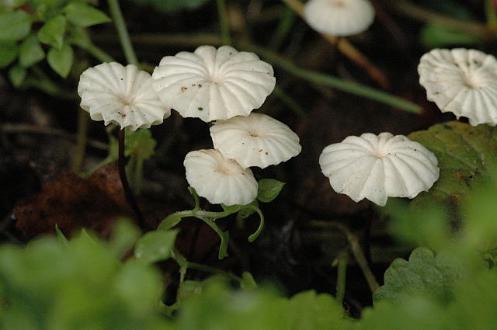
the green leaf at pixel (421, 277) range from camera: 8.4 centimeters
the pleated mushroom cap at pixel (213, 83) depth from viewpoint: 9.1 centimeters
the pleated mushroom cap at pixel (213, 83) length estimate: 1.3 centimeters
